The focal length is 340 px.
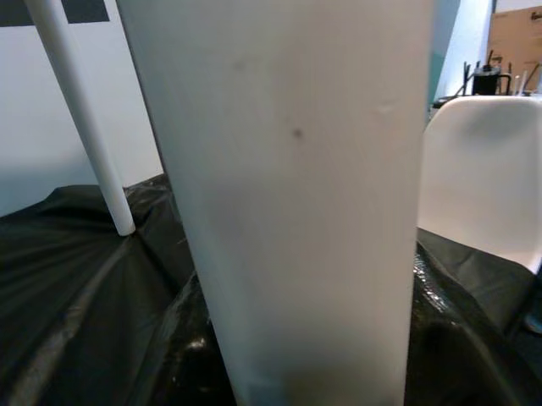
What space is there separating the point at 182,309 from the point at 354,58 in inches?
2.04

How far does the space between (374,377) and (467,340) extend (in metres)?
0.016

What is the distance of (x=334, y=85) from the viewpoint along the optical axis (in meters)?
0.048

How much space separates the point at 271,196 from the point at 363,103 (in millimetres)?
19

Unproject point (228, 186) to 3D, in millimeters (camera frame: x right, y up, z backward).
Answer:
(-7, 2, -54)

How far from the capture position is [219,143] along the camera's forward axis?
52 mm

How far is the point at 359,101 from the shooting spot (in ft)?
0.160

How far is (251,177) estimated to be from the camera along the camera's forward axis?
2.09 inches

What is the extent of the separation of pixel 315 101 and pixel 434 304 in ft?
0.135

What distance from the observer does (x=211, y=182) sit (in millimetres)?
55

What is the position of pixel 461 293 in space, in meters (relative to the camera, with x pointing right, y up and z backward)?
(0.036, -0.018, -0.065)

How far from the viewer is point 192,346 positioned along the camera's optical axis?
0.058 meters

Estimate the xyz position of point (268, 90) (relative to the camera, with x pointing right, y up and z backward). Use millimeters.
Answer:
(-1, 15, -48)

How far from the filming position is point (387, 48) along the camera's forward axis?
0.152ft

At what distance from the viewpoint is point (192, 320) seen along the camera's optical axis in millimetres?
61

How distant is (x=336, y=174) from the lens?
0.053 metres
